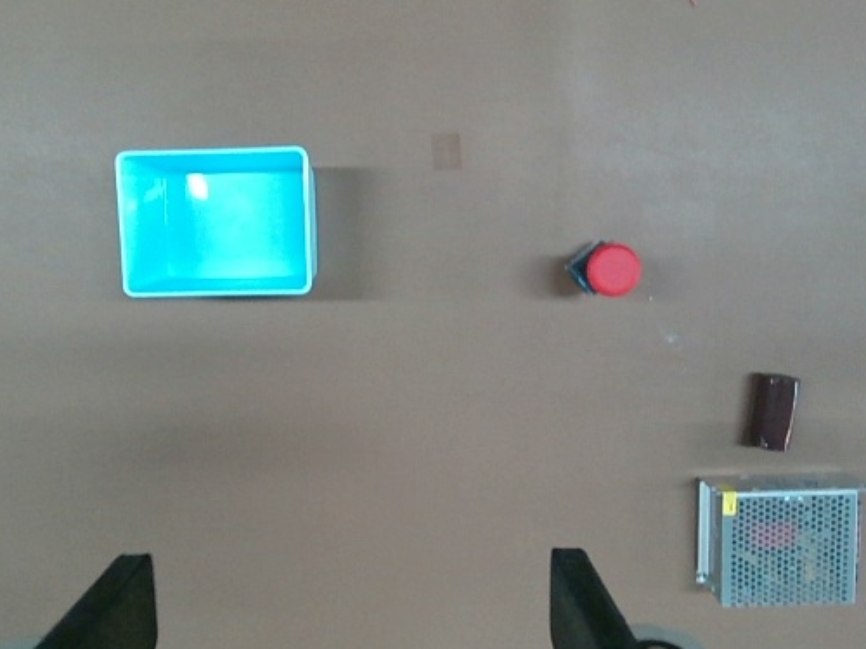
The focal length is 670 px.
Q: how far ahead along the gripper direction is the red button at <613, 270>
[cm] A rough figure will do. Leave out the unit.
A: 33
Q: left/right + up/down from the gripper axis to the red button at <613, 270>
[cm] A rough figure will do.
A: right: 17; up: 6
